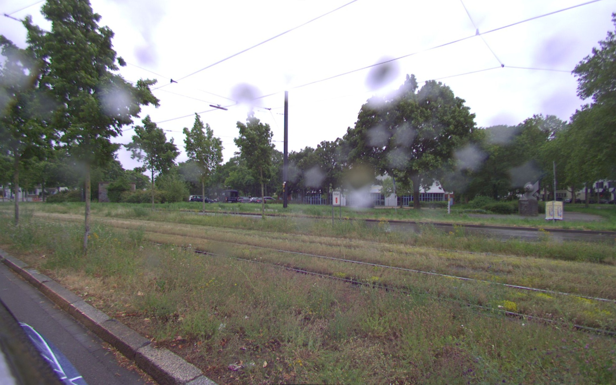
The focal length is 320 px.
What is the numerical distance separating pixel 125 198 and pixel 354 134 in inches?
1312

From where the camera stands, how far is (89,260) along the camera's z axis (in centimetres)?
646

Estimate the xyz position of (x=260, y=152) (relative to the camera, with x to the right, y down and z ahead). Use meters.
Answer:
(-2.32, -2.05, 17.22)

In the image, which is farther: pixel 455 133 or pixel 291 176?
pixel 291 176

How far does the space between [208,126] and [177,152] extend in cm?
610

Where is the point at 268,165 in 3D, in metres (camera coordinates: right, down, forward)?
(-1.94, -1.42, 17.89)

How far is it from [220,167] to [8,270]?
15.2 meters

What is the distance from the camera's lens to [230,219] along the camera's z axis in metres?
16.6

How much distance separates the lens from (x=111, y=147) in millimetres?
7593

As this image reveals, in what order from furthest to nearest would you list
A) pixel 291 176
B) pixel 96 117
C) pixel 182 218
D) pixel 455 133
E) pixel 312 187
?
pixel 291 176
pixel 312 187
pixel 455 133
pixel 182 218
pixel 96 117

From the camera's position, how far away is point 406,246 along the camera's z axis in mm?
9231

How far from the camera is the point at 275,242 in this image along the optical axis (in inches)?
395

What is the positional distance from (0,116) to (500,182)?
169 ft

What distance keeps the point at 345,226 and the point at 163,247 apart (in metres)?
6.74

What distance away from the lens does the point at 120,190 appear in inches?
1820

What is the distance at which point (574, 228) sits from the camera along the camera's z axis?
529 inches

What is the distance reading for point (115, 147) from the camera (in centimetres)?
764

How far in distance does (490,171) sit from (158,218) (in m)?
52.0

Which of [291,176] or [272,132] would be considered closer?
[272,132]

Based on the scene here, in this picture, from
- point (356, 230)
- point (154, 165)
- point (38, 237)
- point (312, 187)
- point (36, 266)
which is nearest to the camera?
point (36, 266)

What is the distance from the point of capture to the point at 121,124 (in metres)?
7.76

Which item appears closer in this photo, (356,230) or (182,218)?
(356,230)

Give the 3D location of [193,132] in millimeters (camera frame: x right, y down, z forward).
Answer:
(-7078, -3721, 20608)
